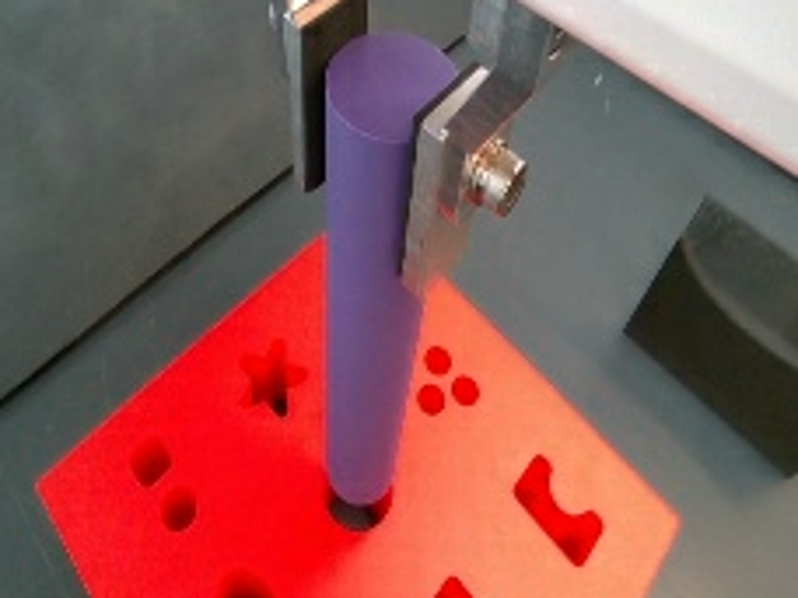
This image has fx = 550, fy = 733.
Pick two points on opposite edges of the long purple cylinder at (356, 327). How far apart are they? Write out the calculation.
Real size ≈ 16.1 cm
Edges: (335, 489), (396, 31)
Size in pixels = √((396 - 335)² + (489 - 31)²) = 462 px
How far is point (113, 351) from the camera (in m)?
0.359
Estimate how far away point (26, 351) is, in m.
0.341
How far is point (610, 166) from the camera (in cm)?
47.6
